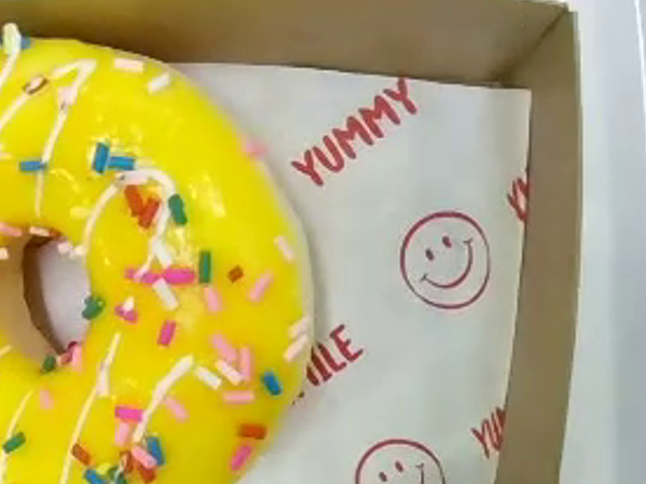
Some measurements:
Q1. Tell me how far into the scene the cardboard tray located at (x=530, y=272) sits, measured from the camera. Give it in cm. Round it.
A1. 14

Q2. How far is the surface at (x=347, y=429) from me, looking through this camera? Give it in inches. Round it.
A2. 6

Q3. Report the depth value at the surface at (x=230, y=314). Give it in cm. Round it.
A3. 13

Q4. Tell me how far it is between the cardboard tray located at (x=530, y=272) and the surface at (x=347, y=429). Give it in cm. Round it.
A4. 5

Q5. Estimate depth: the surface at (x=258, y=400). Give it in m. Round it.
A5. 0.13

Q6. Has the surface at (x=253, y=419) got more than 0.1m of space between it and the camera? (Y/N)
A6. Y.

